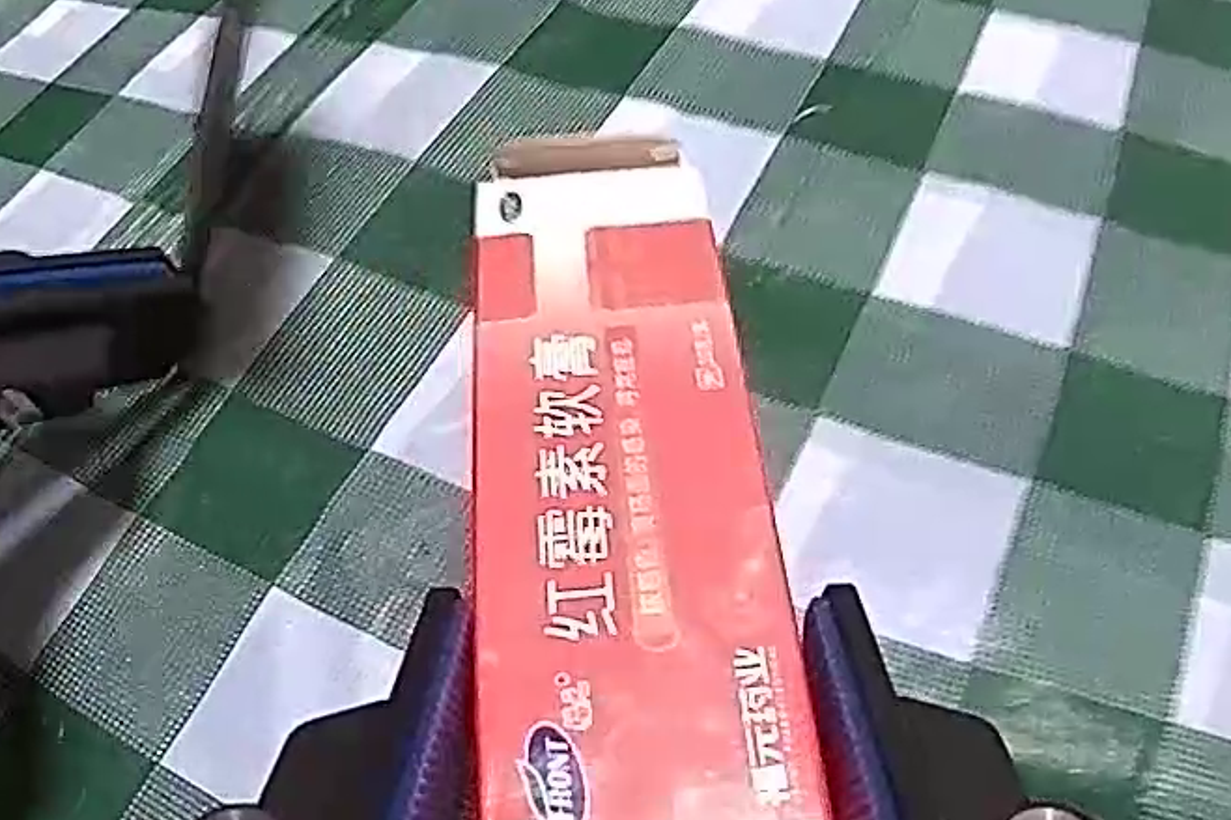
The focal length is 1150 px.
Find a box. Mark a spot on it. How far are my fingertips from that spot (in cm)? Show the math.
Where the fingertips would meet: pixel (649, 663), depth ≈ 12.9 cm
Box: pixel (645, 744), depth ≈ 10.7 cm
Ahead = object depth - fingertip depth = 10.7 - 12.9 = -2.2 cm
Right of the fingertips ≈ -0.1 cm
Down from the fingertips ≈ 0.2 cm
Distance = √(ahead² + right² + down²) = √((-2.2)² + (-0.1)² + 0.2²) = 2.2 cm
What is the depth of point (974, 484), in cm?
16.0
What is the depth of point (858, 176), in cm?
20.3
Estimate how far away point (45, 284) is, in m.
0.15
